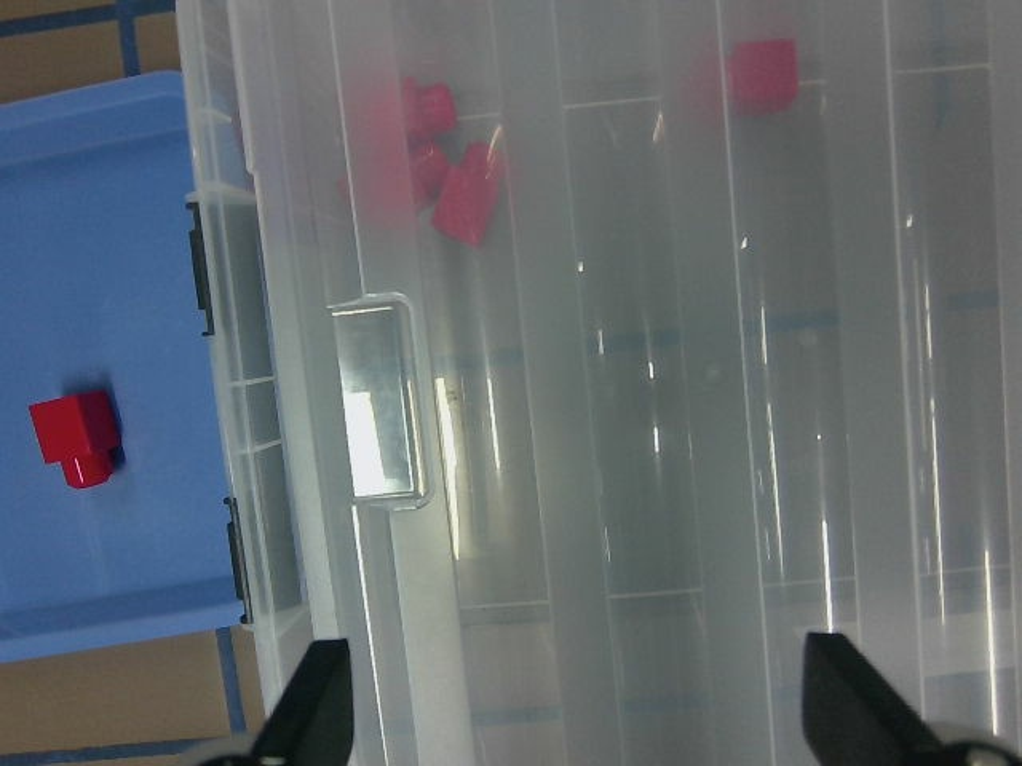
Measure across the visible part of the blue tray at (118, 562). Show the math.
True span ≈ 33.0 cm
Edge pixels: (60, 94), (121, 641)
Span in pixels = √((121 − 60)² + (641 − 94)²) = 550 px
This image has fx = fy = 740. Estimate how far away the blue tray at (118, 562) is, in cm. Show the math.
Distance from the camera = focal length × true span ÷ span in pixels = 740 × 33.0 ÷ 550 = 44.4 cm
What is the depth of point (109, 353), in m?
0.468
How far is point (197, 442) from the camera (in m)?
0.471
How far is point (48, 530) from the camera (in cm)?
48.1
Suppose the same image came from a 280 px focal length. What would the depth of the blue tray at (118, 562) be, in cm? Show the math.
Distance from the camera = focal length × true span ÷ span in pixels = 280 × 33.0 ÷ 550 = 16.8 cm
